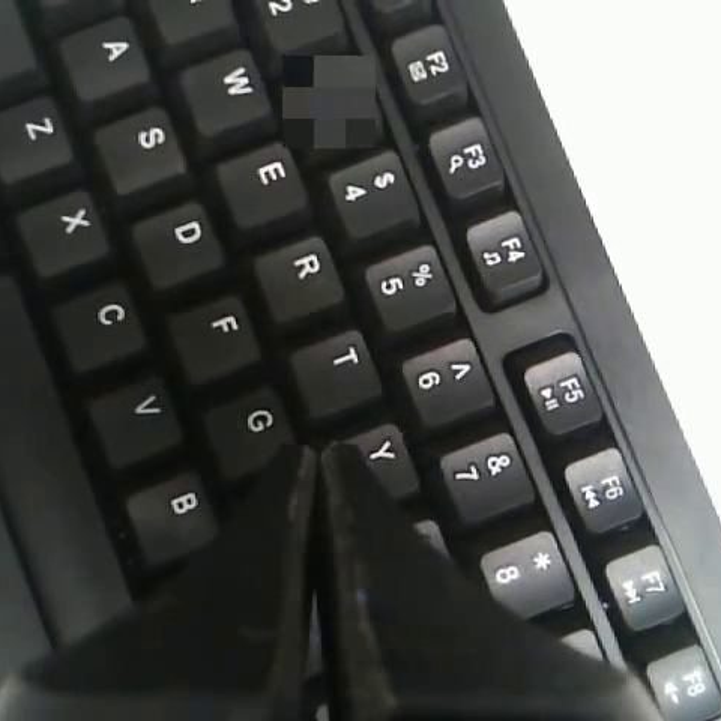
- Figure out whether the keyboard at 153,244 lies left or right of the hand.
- left
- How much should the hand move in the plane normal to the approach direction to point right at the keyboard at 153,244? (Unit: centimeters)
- 3.0cm to the left and 4.0cm up
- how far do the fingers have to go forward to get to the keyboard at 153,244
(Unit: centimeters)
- ~3.5cm
